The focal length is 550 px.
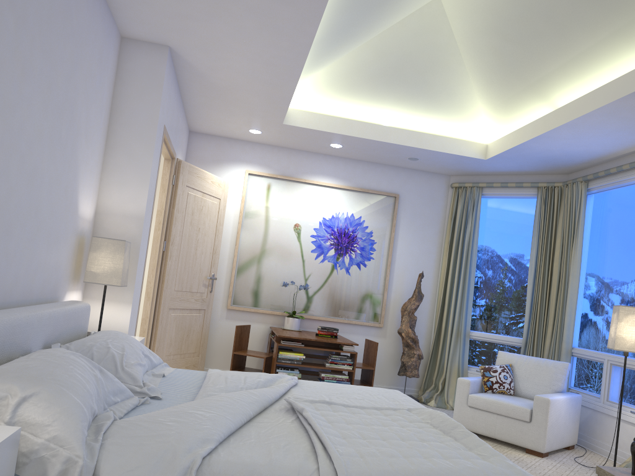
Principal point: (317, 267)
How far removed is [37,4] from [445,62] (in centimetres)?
344

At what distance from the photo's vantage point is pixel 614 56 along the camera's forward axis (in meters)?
3.59

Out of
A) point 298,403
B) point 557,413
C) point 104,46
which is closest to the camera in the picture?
point 298,403

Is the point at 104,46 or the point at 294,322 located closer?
the point at 104,46

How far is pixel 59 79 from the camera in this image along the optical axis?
2.51 m

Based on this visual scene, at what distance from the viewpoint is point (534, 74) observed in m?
4.24

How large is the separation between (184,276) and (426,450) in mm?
3579

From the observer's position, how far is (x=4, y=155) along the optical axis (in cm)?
204

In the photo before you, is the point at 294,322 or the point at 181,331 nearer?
the point at 181,331

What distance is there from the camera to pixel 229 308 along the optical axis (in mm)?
5674

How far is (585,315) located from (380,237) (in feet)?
7.05

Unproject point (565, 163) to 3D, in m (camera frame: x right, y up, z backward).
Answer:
(2.31, 0.97, -5.12)

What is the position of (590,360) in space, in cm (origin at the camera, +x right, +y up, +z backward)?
(238, -81, -481)

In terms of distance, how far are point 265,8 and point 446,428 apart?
232 centimetres

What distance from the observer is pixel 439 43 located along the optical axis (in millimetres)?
4554

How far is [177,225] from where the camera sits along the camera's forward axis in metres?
4.83

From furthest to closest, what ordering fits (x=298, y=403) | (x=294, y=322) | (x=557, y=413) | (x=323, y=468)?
(x=294, y=322)
(x=557, y=413)
(x=298, y=403)
(x=323, y=468)

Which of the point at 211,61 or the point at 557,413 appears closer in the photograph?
the point at 211,61

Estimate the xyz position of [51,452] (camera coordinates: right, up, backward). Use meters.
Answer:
(-0.68, -0.48, -1.41)

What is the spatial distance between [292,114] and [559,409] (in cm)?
336

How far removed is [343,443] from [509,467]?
21.7 inches

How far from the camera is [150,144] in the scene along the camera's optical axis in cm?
357

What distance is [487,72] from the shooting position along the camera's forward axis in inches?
181
